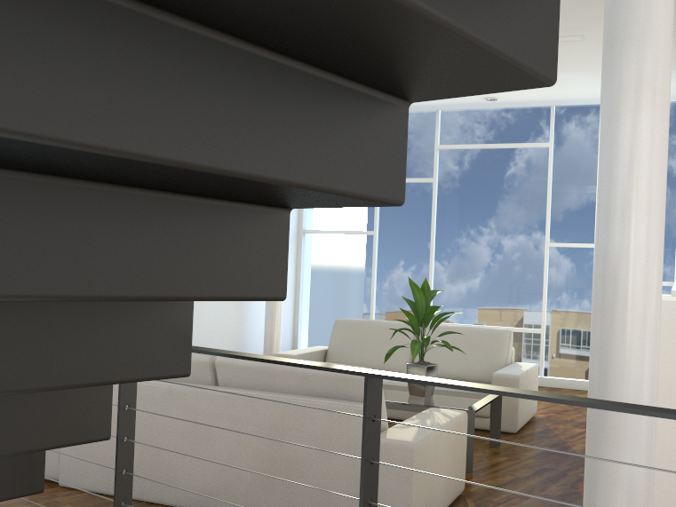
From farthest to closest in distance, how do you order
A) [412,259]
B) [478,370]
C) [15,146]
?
1. [412,259]
2. [478,370]
3. [15,146]

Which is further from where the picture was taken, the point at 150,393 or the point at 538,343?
the point at 538,343

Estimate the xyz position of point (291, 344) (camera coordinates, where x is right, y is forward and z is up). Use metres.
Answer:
(-0.44, 7.54, -0.87)

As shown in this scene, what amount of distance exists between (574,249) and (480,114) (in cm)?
146

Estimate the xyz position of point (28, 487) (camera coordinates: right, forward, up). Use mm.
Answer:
(-722, 1820, -547)

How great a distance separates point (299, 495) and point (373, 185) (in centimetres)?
175

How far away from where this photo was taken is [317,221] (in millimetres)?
7585

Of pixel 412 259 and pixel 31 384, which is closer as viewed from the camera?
pixel 31 384

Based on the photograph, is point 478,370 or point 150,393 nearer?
point 150,393

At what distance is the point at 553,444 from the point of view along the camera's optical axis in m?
4.30

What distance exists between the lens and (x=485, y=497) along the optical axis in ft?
10.4

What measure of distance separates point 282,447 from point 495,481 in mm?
1195

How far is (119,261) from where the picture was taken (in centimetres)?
113

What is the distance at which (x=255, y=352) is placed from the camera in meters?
6.84

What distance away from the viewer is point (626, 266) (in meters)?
1.71

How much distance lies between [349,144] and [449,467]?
207 centimetres

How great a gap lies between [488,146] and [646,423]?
216 inches

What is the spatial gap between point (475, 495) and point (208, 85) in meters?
2.67

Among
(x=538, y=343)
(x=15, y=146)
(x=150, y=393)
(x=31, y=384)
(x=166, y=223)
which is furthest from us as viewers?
(x=538, y=343)

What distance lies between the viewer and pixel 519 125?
22.7 feet

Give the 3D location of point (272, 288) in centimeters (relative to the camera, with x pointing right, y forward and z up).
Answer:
(-12, 139, -6)

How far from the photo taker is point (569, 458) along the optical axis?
13.0 feet

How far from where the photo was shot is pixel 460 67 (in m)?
1.05
